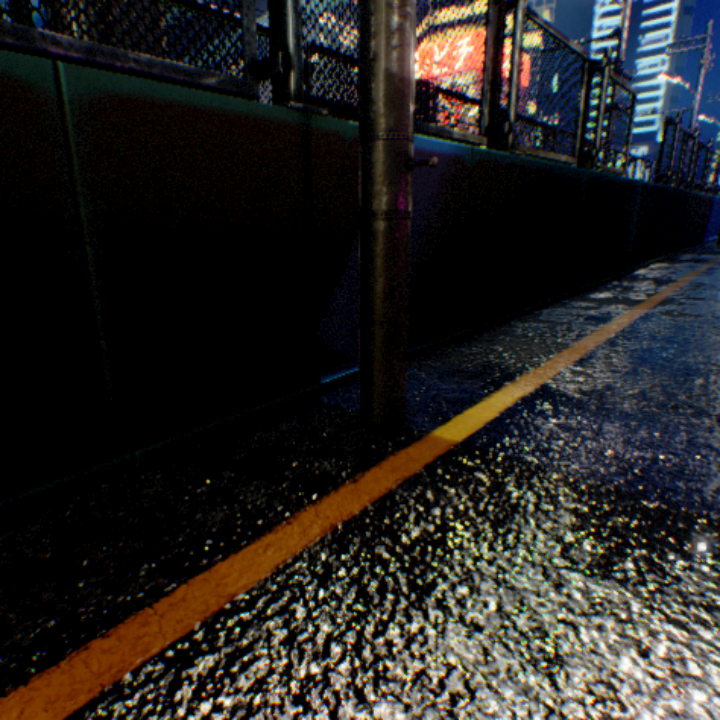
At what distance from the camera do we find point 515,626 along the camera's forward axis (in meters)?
1.09

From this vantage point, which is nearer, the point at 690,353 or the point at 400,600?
the point at 400,600

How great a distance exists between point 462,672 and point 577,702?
0.20 metres

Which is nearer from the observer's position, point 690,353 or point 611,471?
point 611,471

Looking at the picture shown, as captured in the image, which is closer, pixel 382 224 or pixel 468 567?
pixel 468 567

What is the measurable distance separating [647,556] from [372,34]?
6.04 feet

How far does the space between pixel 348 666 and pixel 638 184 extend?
8.67m

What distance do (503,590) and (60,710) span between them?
38.3 inches

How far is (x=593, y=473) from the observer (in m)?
1.77

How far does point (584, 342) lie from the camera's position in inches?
143

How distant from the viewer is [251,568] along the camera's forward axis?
1.24m

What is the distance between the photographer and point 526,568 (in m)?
1.28

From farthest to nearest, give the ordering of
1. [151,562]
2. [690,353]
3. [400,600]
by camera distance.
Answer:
[690,353]
[151,562]
[400,600]

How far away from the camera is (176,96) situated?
5.78 feet

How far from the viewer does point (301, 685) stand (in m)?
0.93

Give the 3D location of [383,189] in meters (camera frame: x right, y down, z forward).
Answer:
(0.07, -0.64, 1.85)

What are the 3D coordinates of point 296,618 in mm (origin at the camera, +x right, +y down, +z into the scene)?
(-149, 590, 1084)

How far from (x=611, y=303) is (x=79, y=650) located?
17.9 feet

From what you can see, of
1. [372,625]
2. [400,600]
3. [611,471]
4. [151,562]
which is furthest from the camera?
[611,471]

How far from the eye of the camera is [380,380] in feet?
6.74

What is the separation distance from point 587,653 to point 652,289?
6151mm

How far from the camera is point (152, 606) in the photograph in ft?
3.60

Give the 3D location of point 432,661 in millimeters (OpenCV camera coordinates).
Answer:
(140, 615, 995)
